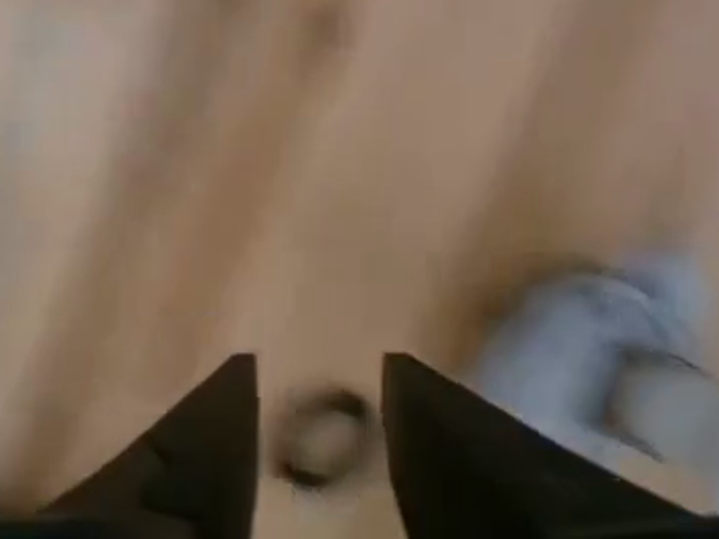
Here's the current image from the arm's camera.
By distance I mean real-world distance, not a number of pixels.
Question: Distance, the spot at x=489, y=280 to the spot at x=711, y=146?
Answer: Approximately 13.1 cm.

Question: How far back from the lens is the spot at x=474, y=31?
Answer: The camera is 31.1 cm from the spot at x=474, y=31.

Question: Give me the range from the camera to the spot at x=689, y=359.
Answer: Estimated at 30.6 cm.

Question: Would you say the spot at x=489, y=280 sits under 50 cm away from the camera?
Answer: Yes.

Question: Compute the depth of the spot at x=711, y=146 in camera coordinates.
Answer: About 35.2 cm.

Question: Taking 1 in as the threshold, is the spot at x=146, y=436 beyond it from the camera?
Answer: Yes.

